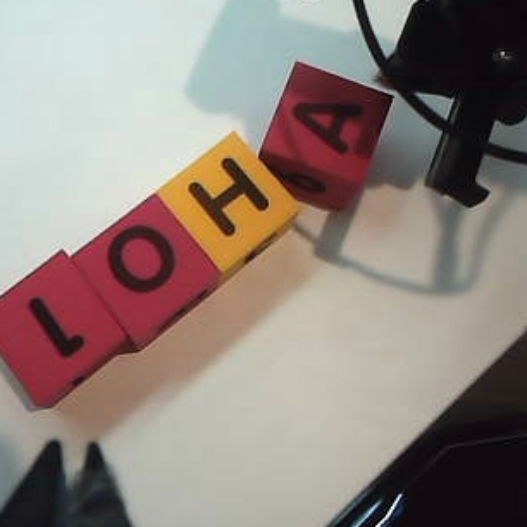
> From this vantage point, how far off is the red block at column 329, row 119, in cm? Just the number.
38.2
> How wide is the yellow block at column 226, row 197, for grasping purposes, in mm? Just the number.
49
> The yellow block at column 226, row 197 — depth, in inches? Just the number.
14.9
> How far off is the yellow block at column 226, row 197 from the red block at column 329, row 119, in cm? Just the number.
6.4
